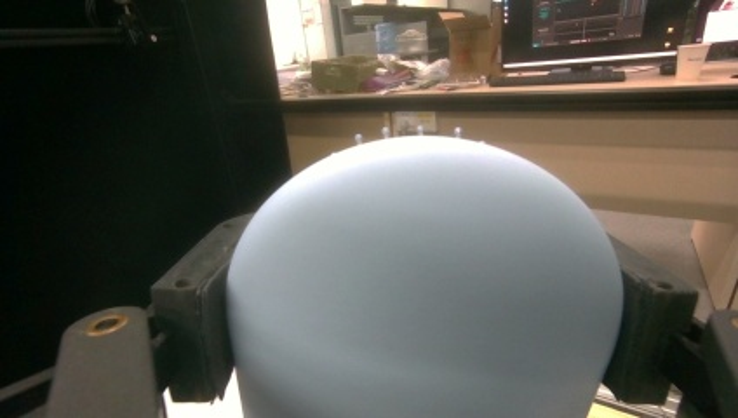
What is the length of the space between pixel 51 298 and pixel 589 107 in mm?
1458

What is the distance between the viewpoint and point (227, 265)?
79 millimetres

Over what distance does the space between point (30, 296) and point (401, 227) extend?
52.56 inches

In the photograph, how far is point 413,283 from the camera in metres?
0.066

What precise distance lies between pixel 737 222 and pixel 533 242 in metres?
1.653

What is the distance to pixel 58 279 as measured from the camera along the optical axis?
105.3cm

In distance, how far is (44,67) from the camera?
3.182 ft

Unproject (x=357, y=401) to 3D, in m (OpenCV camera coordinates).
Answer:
(-0.002, 0.034, 0.067)

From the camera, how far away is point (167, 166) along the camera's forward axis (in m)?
1.241

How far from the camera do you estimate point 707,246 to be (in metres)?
1.555

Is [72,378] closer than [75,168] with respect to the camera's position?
Yes

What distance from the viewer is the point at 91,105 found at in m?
1.063

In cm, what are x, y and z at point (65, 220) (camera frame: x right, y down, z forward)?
(-85.0, 3.2, 105.2)

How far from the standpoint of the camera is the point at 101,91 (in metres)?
1.076

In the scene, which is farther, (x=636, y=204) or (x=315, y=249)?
(x=636, y=204)

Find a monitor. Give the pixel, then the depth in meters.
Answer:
(599,26), 1.458 meters

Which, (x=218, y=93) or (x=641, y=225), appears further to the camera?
(x=641, y=225)

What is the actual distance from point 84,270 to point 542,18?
1.865 metres
